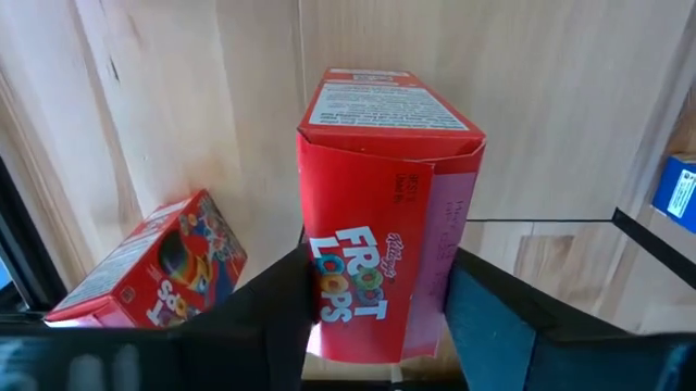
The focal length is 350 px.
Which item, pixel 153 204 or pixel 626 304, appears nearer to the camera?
pixel 153 204

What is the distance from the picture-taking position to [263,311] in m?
0.063

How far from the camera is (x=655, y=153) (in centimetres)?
25.4

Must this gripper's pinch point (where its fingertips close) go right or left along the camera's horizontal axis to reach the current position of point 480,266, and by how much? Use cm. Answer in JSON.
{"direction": "right", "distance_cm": 2.2}

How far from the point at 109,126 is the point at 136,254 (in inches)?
4.40

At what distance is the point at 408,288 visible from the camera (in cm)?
8.9

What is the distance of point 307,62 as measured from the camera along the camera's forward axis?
0.190 m

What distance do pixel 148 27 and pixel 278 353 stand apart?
0.243m

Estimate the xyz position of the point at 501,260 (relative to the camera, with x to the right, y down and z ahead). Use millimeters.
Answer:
(130, 53, 300)

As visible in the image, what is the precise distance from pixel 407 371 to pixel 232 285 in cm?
21.4

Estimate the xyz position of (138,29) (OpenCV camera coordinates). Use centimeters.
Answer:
(-13.7, -10.9, 22.5)

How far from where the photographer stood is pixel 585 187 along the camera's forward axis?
21.9cm

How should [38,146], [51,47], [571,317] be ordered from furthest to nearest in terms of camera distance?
1. [38,146]
2. [51,47]
3. [571,317]

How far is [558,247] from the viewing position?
0.293 metres

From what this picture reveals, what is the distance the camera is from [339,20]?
0.588 ft

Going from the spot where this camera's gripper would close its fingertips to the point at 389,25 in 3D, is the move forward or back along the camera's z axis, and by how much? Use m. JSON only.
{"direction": "forward", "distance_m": 0.071}

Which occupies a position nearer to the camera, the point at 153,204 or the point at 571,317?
the point at 571,317

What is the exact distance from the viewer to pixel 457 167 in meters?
0.074

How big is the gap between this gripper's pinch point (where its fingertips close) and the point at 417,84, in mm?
76

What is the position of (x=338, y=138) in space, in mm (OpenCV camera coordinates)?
(-2, -12, 73)

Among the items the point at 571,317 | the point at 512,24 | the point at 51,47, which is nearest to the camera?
the point at 571,317

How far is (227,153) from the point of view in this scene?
263 mm

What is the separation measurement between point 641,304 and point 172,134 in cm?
42.7

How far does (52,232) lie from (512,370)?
1.205 ft

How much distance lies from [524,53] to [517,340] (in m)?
0.170

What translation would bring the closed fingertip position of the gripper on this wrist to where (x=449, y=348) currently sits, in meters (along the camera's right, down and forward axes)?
(0.089, 0.131, 0.241)

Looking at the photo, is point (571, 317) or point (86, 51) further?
point (86, 51)
